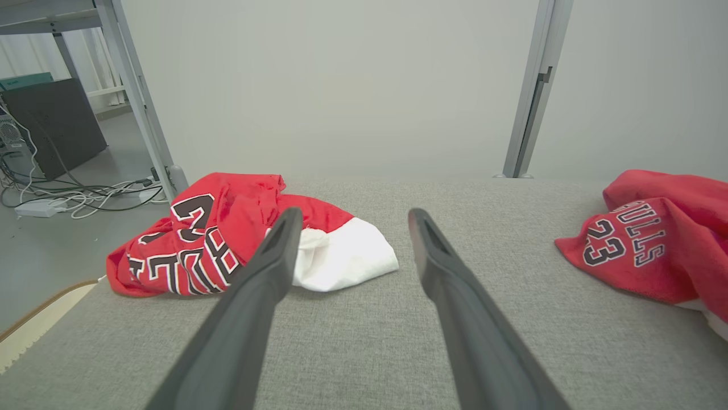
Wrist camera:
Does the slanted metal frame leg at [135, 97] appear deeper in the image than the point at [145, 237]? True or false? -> true
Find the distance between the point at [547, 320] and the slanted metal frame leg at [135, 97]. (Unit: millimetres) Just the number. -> 1084
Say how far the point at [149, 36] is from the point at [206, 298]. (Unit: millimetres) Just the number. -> 761
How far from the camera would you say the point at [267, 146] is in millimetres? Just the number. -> 776
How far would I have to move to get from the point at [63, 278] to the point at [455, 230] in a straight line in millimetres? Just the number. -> 1139
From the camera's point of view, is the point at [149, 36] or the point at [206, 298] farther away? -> point at [149, 36]
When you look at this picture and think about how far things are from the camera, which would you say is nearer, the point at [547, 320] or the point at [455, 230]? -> point at [547, 320]
